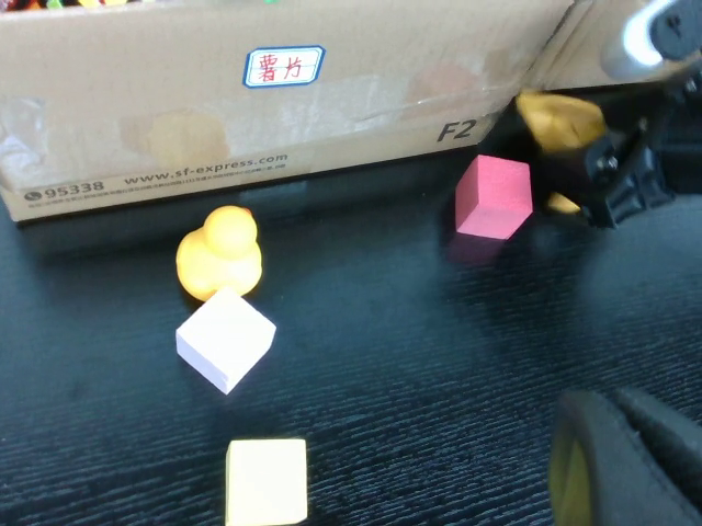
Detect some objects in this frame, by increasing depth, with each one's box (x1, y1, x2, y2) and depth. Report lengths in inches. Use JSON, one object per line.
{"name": "cardboard box", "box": [0, 0, 571, 220], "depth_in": 12.0}
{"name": "white cube", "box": [225, 439, 308, 526], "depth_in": 12.3}
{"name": "white cube", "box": [177, 288, 275, 393], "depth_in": 13.3}
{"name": "yellow rubber duck", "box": [177, 206, 262, 301], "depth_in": 14.3}
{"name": "pink cube", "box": [455, 156, 533, 240], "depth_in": 16.6}
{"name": "cardboard box", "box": [528, 0, 686, 90], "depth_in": 19.1}

